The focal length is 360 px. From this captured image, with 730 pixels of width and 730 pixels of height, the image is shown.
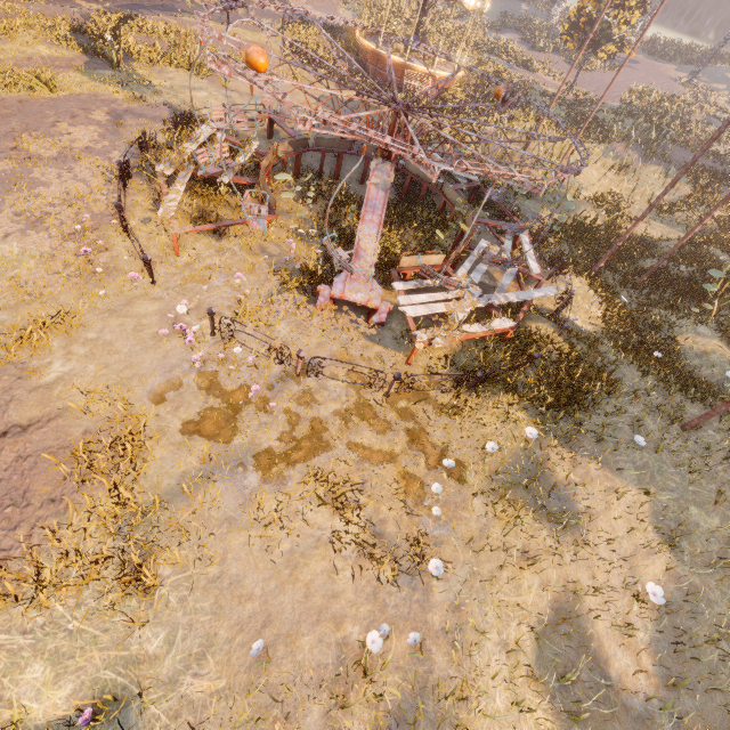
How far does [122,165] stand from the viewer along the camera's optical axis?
9570 mm

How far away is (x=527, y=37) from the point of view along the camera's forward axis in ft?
134

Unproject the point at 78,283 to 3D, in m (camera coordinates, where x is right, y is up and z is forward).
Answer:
(-6.02, 1.71, 7.66)

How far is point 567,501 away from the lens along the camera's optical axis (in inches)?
285

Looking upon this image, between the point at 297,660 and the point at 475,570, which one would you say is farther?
the point at 475,570

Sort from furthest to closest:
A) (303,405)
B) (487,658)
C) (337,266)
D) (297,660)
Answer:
1. (337,266)
2. (303,405)
3. (487,658)
4. (297,660)

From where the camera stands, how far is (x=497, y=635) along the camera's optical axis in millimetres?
5438

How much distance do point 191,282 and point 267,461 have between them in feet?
15.8

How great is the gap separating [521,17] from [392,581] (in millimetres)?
69540

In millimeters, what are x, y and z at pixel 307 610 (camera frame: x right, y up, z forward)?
(-843, -3596, 5340)

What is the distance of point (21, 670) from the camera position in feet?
14.4

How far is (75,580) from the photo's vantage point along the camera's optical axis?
502 centimetres

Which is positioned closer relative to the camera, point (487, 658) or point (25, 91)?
point (487, 658)

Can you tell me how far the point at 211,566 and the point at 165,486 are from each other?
57.8 inches

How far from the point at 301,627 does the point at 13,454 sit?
5.13 metres

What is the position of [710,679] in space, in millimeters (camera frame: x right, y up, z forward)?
(5498, -5008, 5816)

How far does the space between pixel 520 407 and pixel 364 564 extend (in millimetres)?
4791

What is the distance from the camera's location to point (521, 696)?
4797 millimetres

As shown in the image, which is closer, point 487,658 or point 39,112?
point 487,658

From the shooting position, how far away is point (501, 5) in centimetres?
5159

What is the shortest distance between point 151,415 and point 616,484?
918 cm

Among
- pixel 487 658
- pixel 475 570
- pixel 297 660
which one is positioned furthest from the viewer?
pixel 475 570

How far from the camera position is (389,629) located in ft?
17.1
